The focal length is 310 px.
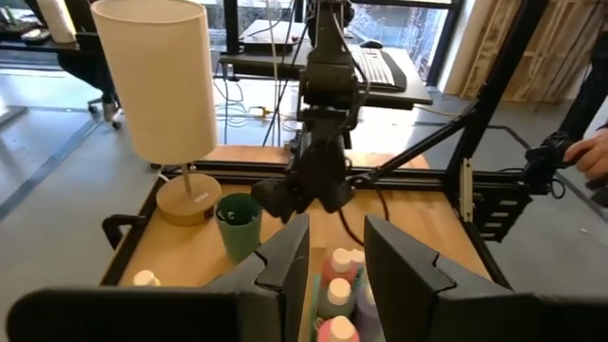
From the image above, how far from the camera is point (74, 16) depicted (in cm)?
170.0

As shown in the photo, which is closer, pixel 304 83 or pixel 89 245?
pixel 304 83

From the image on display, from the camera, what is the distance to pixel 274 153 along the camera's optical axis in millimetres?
882

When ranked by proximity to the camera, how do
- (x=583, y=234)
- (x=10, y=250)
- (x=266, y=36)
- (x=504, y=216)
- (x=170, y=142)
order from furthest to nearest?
(x=583, y=234)
(x=10, y=250)
(x=266, y=36)
(x=504, y=216)
(x=170, y=142)

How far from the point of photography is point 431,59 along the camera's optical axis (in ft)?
11.39

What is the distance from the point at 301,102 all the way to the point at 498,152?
2762mm

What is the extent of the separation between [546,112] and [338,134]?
4.02 metres

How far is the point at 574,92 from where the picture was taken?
3.42 metres

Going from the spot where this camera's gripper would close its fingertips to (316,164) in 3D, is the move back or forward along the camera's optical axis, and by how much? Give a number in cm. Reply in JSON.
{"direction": "forward", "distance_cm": 26.9}

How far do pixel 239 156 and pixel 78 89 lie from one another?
3007 mm

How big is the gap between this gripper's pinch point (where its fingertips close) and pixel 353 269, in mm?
355

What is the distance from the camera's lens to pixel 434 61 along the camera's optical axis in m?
3.46

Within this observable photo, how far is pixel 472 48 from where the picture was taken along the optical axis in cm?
317.1

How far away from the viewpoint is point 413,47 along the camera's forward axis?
11.262 ft

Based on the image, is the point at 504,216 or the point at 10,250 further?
the point at 10,250

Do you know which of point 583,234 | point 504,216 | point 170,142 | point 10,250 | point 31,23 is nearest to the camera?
point 170,142

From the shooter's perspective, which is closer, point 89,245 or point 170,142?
point 170,142

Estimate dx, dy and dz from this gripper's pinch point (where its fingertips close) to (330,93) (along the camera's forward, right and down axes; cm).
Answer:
(29.6, 2.1, -12.5)

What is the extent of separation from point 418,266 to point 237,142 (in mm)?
2320

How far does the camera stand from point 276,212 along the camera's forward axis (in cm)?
43.8

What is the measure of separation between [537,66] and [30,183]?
4555mm

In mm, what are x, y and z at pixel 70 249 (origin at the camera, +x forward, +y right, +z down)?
(1560, -1211, 386)

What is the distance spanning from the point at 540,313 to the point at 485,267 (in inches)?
28.11

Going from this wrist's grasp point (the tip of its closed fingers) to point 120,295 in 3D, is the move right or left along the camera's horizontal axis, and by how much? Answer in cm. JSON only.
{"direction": "left", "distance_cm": 3.2}

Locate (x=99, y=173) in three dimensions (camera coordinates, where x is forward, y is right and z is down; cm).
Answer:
(203.6, -138.7, -0.5)

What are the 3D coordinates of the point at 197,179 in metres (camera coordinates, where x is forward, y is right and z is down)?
(0.732, -0.262, 0.012)

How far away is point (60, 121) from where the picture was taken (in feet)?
8.18
